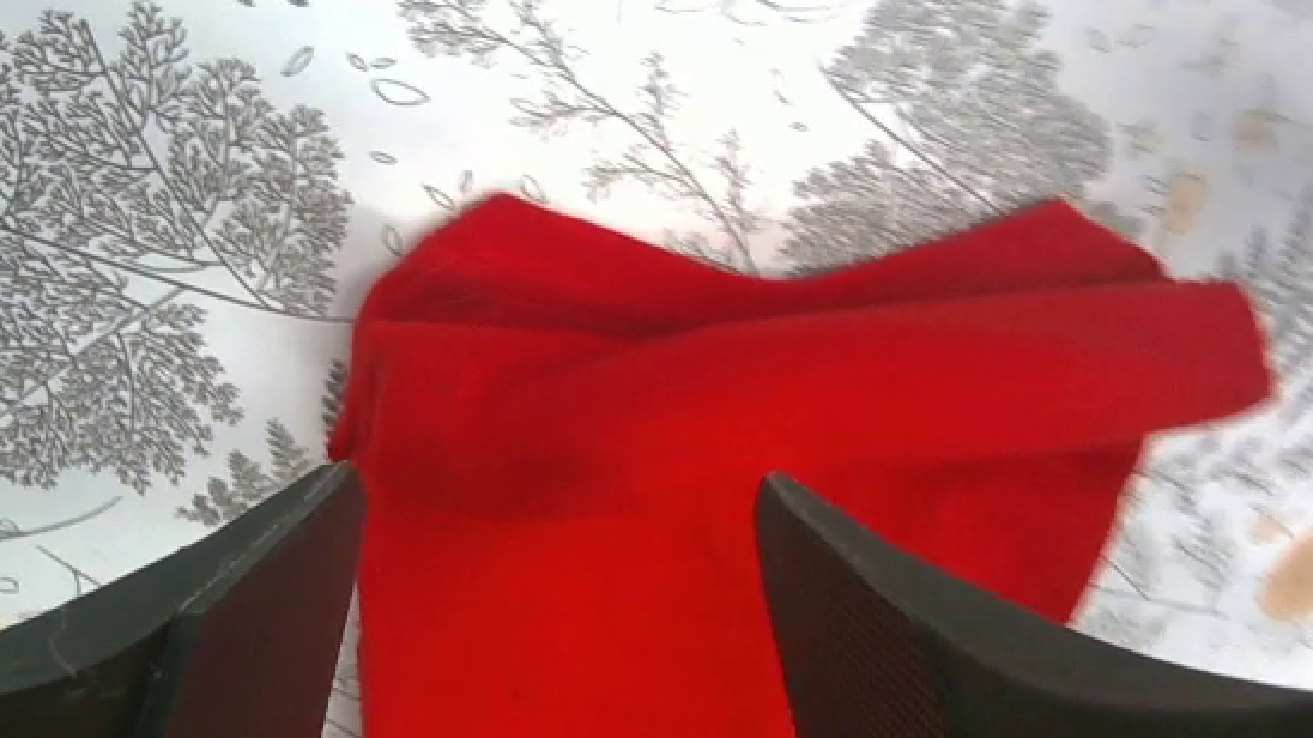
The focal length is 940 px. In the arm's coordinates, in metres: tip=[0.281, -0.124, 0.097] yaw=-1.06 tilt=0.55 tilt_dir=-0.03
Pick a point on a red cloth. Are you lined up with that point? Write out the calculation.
Red cloth: pixel (573, 401)
Spot straight below the gripper: (475, 368)
Offset right in the image ≈ 0.019 m
Offset up in the image ≈ -0.006 m
Image right, in the arm's axes = (cos(yaw), sin(yaw)) = (cos(-1.06), sin(-1.06)) = (0.489, -0.872)
Image up, in the arm's axes = (-sin(yaw), cos(yaw)) = (0.872, 0.489)
Move = offset right * image right + offset up * image up = 0.019 * (0.489, -0.872) + (-0.006) * (0.872, 0.489) = (0.004, -0.020) m
Target = tip + move = (0.281, -0.124) + (0.004, -0.020) = (0.285, -0.144) m
Length of the move = sqrt(0.004^2 + (-0.020)^2) = 0.02040 m
Lined up (within 0.02 m)? 0.02040 >= 0.02, so no
